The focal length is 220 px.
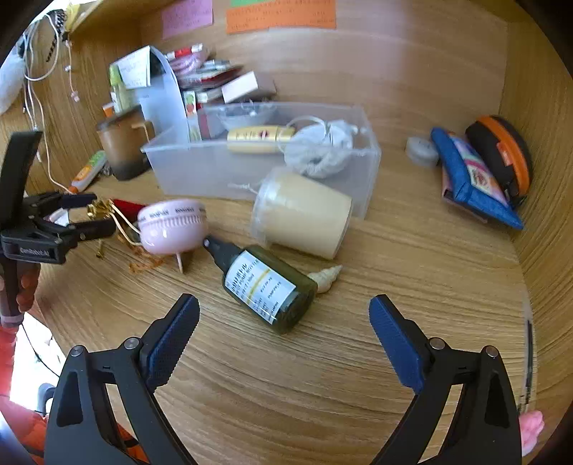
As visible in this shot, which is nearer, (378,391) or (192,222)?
(378,391)

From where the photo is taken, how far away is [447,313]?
0.141 meters

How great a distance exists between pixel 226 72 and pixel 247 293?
1.258 ft

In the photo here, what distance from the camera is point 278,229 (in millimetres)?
156

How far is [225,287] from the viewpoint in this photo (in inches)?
5.59

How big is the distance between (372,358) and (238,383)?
9.1cm

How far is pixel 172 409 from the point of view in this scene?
0.331 ft

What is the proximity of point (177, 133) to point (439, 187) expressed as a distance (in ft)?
1.279

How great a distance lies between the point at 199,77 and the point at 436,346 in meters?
0.413

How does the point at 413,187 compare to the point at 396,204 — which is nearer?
the point at 396,204

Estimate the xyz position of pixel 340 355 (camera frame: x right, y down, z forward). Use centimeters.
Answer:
(3.8, 7.9, 13.0)

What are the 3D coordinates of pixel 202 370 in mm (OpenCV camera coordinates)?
(-55, 90, 124)

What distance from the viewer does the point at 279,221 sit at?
0.153 meters

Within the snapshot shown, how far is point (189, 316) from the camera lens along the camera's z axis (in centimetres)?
9.2

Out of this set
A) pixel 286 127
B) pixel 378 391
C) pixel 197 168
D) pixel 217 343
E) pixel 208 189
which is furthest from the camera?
pixel 286 127

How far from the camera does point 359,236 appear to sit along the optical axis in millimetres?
204

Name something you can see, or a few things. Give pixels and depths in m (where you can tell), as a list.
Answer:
- small shell (328, 277): 0.160 m
- dark green bottle (265, 286): 0.125 m
- blue pouch (473, 179)

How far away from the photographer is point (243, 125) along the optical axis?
1.065 feet
